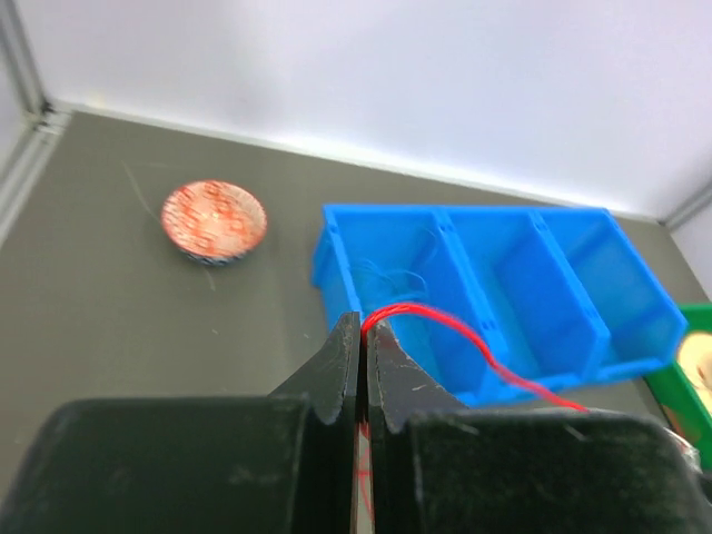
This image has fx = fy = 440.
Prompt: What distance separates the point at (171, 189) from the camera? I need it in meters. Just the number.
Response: 0.593

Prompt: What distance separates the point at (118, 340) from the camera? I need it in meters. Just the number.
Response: 0.456

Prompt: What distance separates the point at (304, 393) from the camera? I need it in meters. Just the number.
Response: 0.080

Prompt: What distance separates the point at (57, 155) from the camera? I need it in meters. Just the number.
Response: 0.573

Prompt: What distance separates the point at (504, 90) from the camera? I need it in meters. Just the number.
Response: 0.676

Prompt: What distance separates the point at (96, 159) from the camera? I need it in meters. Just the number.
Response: 0.586

